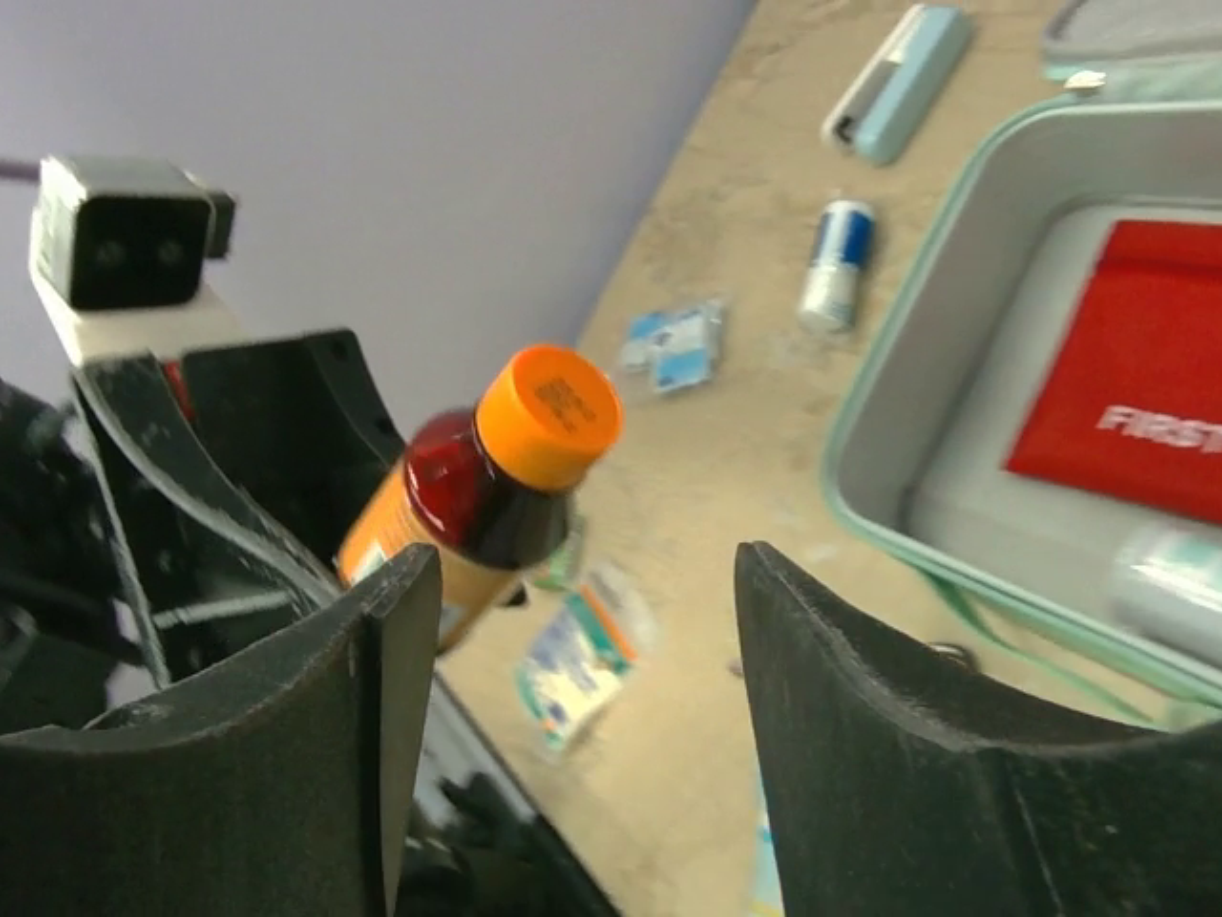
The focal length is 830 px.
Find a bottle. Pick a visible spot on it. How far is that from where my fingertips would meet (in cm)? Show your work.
Where the fingertips would meet: at (586, 557), depth ≈ 15.0 cm
Bottle: at (470, 497), depth ≈ 18.1 cm
Ahead = object depth - fingertip depth = 18.1 - 15.0 = 3.1 cm
Right of the fingertips ≈ -2.6 cm
Down from the fingertips ≈ -1.0 cm
Straight-line distance = sqrt(ahead^2 + right^2 + down^2) = sqrt(3.1^2 + (-2.6)^2 + (-1.0)^2) = 4.2 cm
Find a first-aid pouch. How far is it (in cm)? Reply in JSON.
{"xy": [1213, 402], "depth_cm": 34.5}
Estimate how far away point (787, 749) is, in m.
0.109
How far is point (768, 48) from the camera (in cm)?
68.1
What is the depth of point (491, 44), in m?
0.641
